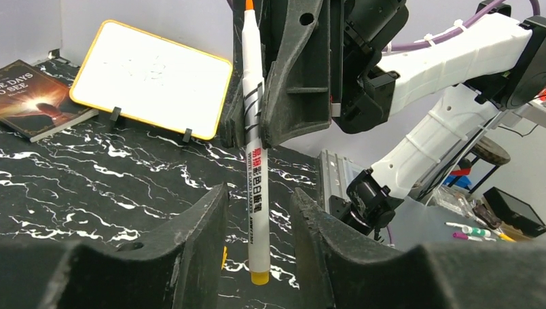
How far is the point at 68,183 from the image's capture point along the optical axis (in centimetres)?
44.4

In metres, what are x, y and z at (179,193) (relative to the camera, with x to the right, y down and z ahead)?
(-0.166, 0.069, 0.516)

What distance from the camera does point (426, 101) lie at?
72.4 centimetres

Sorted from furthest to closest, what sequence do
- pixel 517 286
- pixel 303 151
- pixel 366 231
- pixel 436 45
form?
pixel 303 151, pixel 366 231, pixel 436 45, pixel 517 286

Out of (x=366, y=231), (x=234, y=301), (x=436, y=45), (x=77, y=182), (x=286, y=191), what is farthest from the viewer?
(x=286, y=191)

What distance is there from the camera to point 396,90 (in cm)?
32.3

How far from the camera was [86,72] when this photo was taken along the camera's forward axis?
0.58 metres

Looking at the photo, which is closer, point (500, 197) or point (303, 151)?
point (303, 151)

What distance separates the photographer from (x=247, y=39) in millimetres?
138

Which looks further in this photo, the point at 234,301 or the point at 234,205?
the point at 234,205

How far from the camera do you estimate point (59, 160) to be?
471 mm

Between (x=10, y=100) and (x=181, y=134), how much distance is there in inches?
12.35

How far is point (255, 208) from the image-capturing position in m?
0.13

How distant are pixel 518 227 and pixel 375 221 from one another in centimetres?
226.2

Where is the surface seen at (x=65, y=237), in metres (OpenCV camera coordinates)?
(-0.279, 0.112, 0.379)

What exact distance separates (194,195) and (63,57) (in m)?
0.57

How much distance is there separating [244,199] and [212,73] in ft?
1.00

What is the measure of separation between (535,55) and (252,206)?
0.41 metres

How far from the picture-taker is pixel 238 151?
682 millimetres

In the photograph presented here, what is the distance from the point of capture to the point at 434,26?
62.5 cm

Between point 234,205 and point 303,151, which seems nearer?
point 234,205

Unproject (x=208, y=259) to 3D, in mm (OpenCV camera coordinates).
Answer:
(-22, 36, 99)

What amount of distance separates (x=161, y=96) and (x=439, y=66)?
0.51 meters
